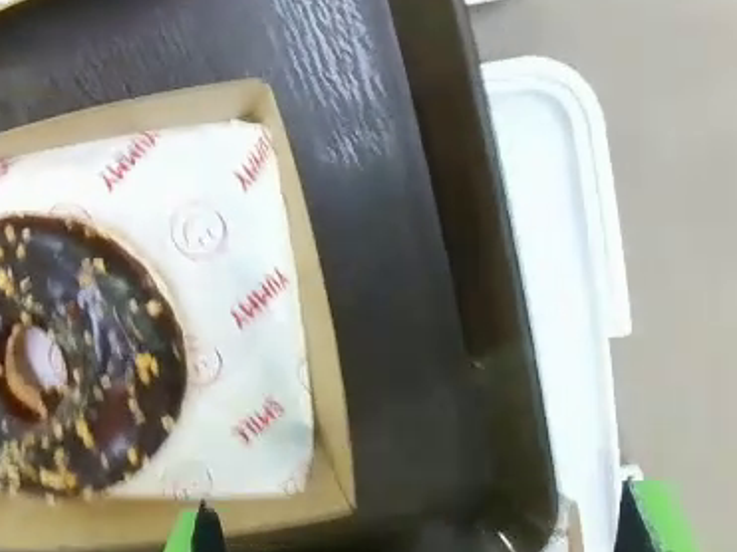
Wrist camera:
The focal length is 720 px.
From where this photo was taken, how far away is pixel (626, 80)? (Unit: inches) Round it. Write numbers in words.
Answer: Seventeen inches.
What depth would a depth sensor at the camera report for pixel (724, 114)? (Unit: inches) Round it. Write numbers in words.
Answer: Seventeen inches.
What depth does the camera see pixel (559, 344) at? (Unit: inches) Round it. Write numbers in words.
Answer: Eighteen inches.
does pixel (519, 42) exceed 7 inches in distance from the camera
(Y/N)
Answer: Y.
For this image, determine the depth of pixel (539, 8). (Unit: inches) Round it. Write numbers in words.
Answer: Sixteen inches.
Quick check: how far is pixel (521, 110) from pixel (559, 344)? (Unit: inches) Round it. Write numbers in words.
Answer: Six inches.
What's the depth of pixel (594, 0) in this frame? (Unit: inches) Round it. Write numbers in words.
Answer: Sixteen inches.
